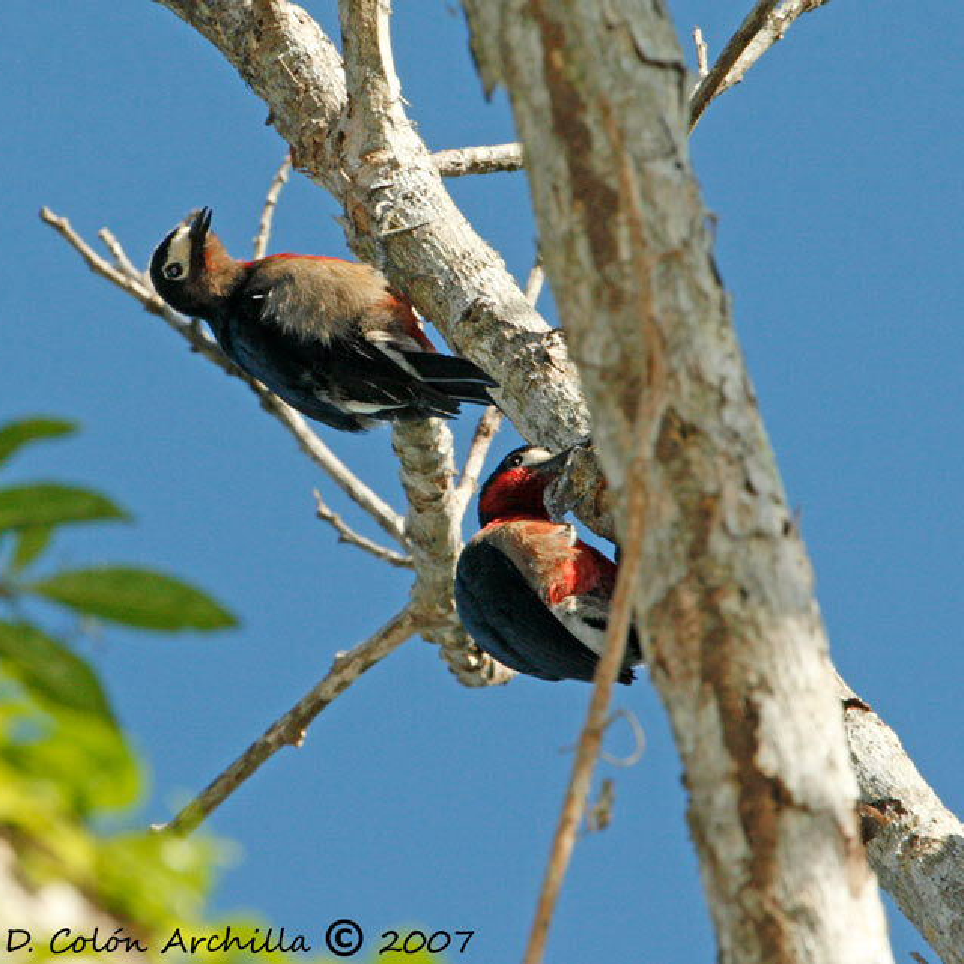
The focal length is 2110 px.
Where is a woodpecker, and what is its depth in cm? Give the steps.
Pixel: (315, 331)
Endpoints: (155, 253), (489, 403)
Size in the image = √((489 − 155)² + (403 − 253)²) = 366 px
Physical size ≈ 18.0 cm
Distance from the camera = focal length × physical size / size in the image = 2110 × 18.0 / 366 = 103.8 cm
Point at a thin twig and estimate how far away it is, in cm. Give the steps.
Pixel: (227, 367)
Endpoints: (44, 208), (402, 530)
Size in the image = √((402 − 44)² + (530 − 208)²) = 482 px
Physical size ≈ 24.8 cm
Distance from the camera = focal length × physical size / size in the image = 2110 × 24.8 / 482 = 108.6 cm
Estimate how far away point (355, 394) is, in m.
1.017
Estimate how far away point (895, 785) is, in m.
0.780
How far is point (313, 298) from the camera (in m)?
1.039
